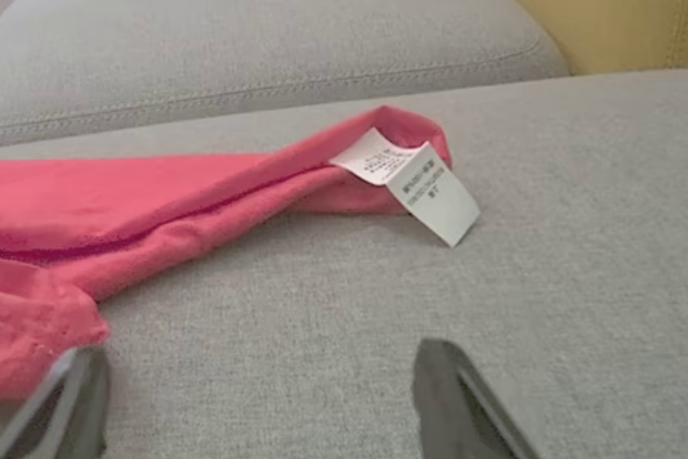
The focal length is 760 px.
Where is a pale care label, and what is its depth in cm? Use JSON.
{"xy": [409, 171], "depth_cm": 27.6}
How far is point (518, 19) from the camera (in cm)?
62.6
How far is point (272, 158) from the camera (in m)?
0.29
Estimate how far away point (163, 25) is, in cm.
65.1
